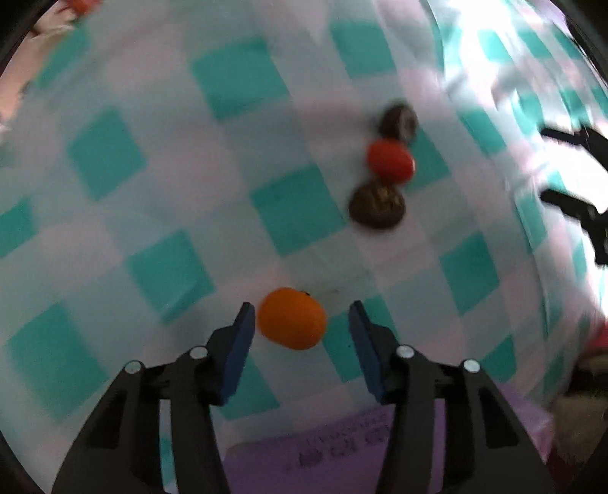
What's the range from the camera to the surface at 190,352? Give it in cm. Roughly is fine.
About 7 centimeters from the camera.
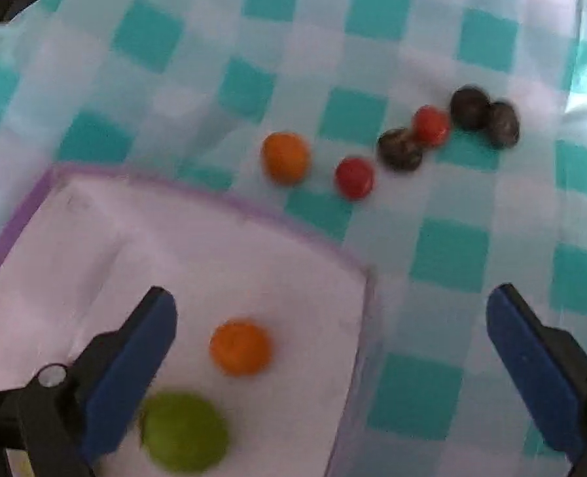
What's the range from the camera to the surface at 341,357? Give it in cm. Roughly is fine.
About 28 centimeters from the camera.
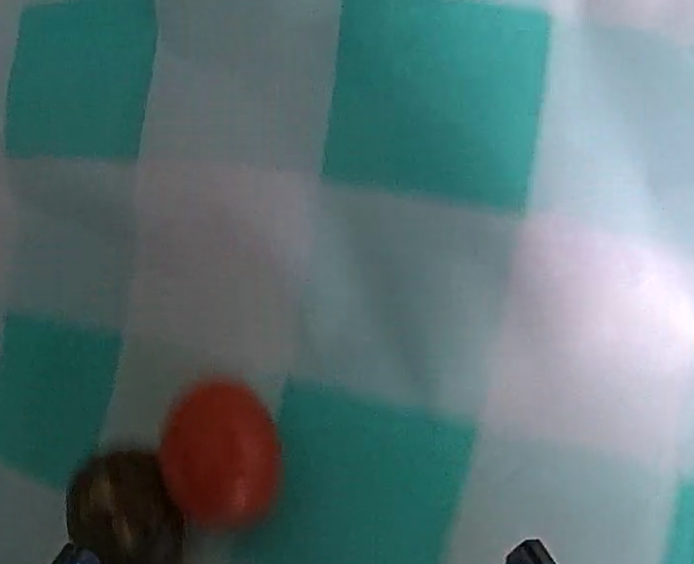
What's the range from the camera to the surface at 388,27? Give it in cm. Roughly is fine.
About 15 centimeters from the camera.
